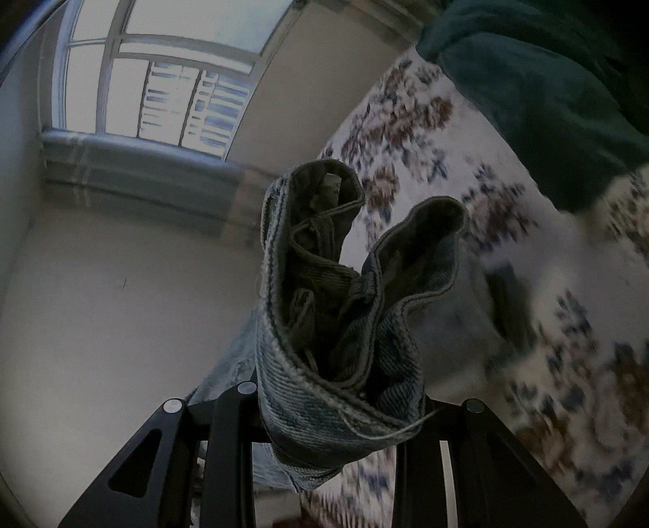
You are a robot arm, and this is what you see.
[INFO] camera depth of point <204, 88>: 114 cm
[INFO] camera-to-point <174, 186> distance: 144 cm
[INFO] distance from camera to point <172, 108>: 121 cm
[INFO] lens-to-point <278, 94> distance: 106 cm
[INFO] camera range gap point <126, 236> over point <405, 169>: 94 cm
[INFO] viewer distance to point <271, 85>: 101 cm
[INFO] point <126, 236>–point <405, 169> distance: 208 cm
